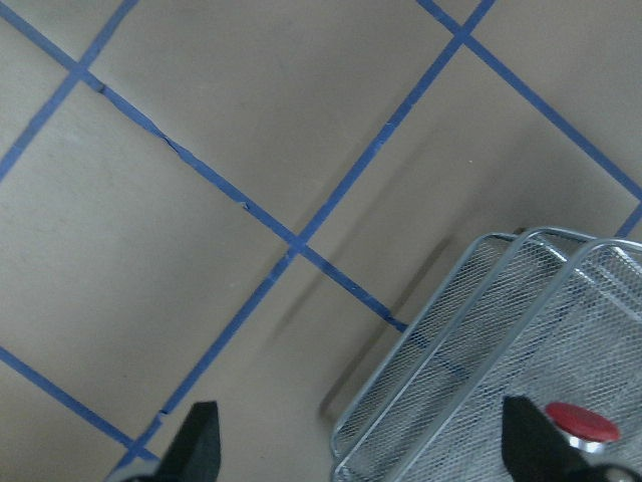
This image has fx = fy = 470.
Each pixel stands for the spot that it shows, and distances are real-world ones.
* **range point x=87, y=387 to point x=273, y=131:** 0.28 m
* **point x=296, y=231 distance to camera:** 0.42 m
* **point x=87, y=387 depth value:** 0.42 m
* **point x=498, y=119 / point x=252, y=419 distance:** 0.36 m
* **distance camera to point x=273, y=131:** 0.41 m
